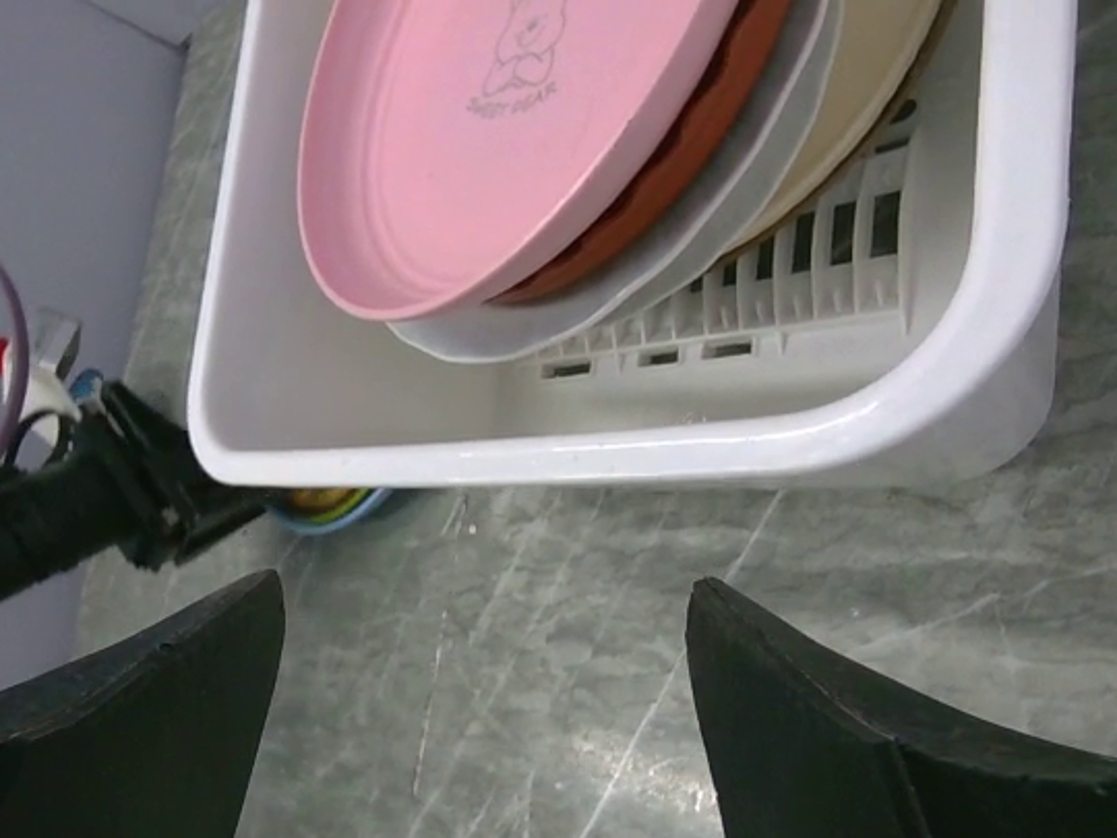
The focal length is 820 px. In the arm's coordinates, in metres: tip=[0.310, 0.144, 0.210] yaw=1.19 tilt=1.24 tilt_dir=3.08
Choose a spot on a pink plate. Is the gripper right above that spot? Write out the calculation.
Pink plate: pixel (476, 129)
Spot straight below the gripper: (877, 641)
Offset right in the picture ≈ -0.057 m
Offset up in the picture ≈ 0.159 m
Picture right, in the arm's axes = (cos(yaw), sin(yaw)) = (cos(1.19), sin(1.19)) = (0.372, 0.928)
Picture up, in the arm's axes = (-sin(yaw), cos(yaw)) = (-0.928, 0.372)
Move = offset right × picture right + offset up × picture up = -0.057 × (0.372, 0.928) + 0.159 × (-0.928, 0.372) = (-0.169, 0.006) m
Goal = tip + move = (0.310, 0.144) + (-0.169, 0.006) = (0.141, 0.150) m
Length of the move = √((-0.169)² + 0.006²) = 0.169 m
Lined up (within 0.02 m)? 0.169 ≥ 0.02, so no
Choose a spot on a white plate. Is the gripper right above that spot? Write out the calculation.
White plate: pixel (733, 187)
Spot straight below the gripper: (877, 641)
Offset right in the picture ≈ 0.024 m, ignoring height (the point only appears left of the landing spot because of the viewpoint)
Offset up in the picture ≈ 0.105 m
Picture right, in the arm's axes = (cos(yaw), sin(yaw)) = (cos(1.19), sin(1.19)) = (0.372, 0.928)
Picture up, in the arm's axes = (-sin(yaw), cos(yaw)) = (-0.928, 0.372)
Move = offset right × picture right + offset up × picture up = 0.024 × (0.372, 0.928) + 0.105 × (-0.928, 0.372) = (-0.089, 0.061) m
Goal = tip + move = (0.310, 0.144) + (-0.089, 0.061) = (0.221, 0.205) m
Length of the move = √((-0.089)² + 0.061²) = 0.108 m
Lined up (within 0.02 m)? 0.108 ≥ 0.02, so no
